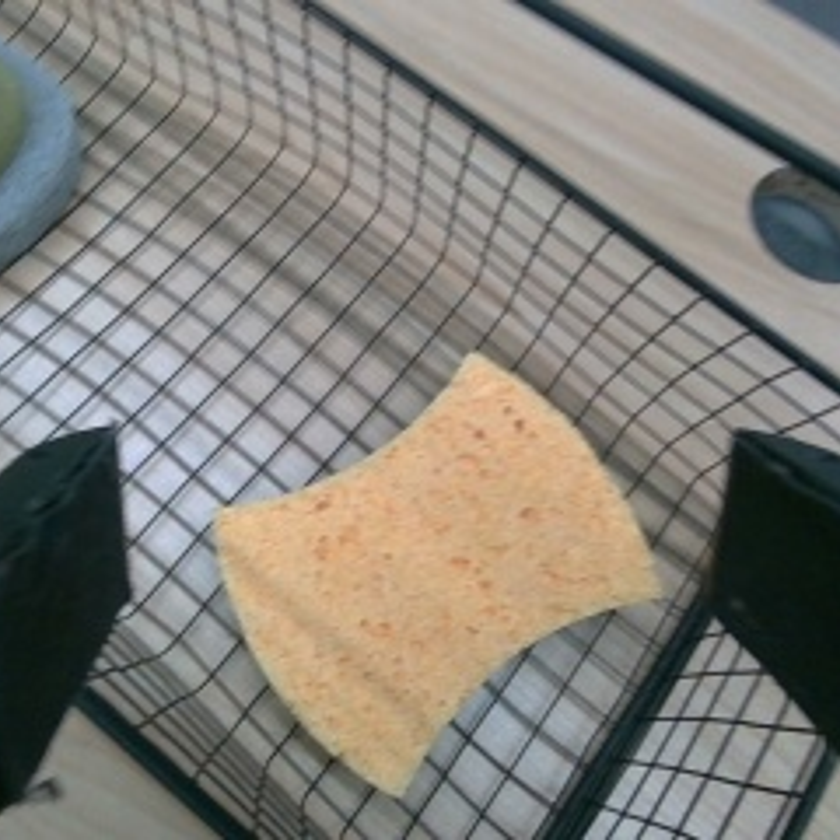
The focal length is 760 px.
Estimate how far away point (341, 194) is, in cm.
25.1
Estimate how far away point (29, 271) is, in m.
0.235
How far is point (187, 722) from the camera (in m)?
0.194
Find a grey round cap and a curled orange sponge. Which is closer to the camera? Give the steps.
Grey round cap: pixel (817, 218), depth ~ 27.5 cm
Curled orange sponge: pixel (435, 572), depth ~ 18.5 cm
Depths: 18.5 < 27.5
Closer to the camera: curled orange sponge
